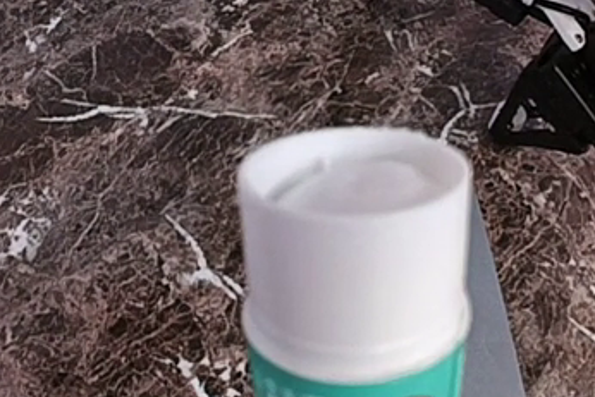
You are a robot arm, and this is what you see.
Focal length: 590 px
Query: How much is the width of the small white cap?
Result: The estimated width of the small white cap is 1.9 centimetres.
